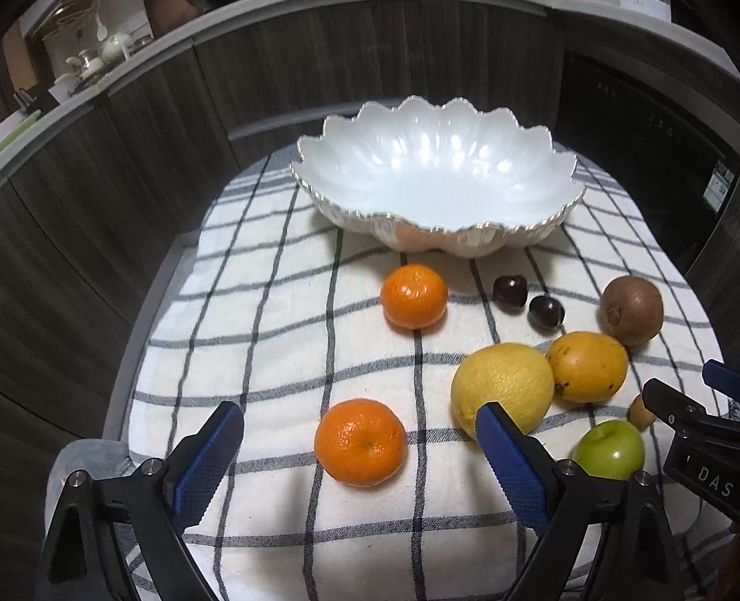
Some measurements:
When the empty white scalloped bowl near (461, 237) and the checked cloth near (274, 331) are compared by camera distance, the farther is the checked cloth.
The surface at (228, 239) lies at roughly thirty-one centimetres from the camera.
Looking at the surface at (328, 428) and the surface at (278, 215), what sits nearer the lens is the surface at (328, 428).
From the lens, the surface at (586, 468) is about eleven centimetres away.
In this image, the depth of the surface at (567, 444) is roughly fifteen centimetres.
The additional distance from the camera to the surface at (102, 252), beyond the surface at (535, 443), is fifty-seven centimetres.
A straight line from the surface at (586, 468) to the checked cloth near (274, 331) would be twenty-three centimetres long.
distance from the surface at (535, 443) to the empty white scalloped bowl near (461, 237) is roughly fourteen centimetres
